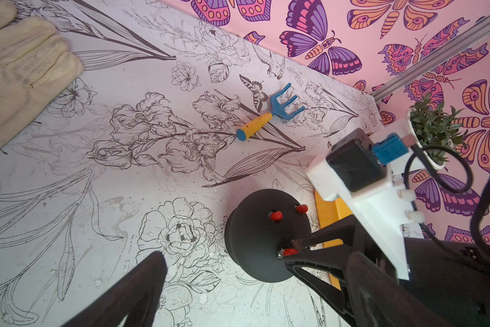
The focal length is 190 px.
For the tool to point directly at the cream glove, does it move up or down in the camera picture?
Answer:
Up
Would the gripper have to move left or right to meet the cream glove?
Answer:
Left
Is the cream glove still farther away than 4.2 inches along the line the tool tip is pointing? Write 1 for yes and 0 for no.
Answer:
1
